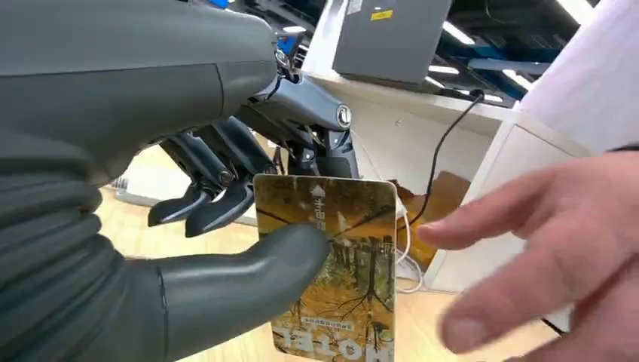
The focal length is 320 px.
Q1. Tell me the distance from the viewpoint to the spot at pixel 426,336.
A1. 31.2 cm

